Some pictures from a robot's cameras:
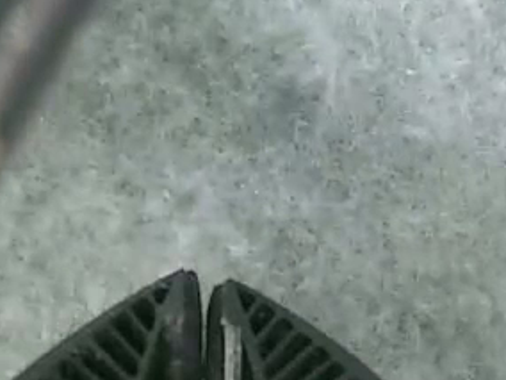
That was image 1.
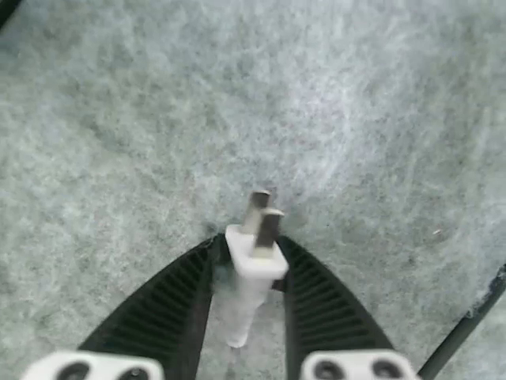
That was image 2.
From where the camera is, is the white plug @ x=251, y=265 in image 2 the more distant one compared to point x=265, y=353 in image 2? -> no
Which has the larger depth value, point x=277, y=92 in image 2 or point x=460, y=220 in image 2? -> point x=460, y=220 in image 2
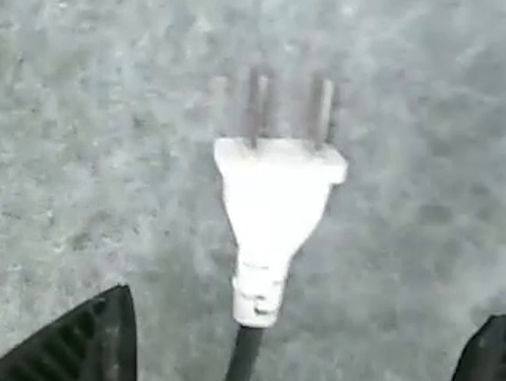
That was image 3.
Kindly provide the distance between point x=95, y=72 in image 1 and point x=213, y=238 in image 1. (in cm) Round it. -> 4 centimetres
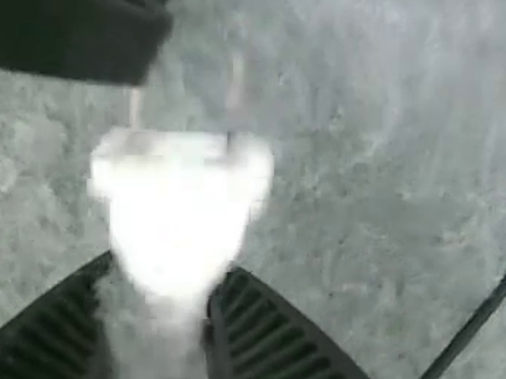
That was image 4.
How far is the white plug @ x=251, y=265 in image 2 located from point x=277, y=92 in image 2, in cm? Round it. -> 5 centimetres
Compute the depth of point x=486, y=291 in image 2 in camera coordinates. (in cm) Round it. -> 14 centimetres
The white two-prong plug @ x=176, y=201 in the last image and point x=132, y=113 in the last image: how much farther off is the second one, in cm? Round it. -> 11 centimetres
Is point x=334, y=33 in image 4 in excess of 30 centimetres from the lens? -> no
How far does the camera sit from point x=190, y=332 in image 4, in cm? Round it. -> 12 centimetres
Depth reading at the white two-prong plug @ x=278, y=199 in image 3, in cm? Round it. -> 14 centimetres
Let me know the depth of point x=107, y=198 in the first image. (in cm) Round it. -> 16 centimetres
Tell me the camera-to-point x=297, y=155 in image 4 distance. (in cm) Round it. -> 24 centimetres
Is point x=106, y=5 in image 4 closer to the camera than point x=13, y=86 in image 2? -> yes
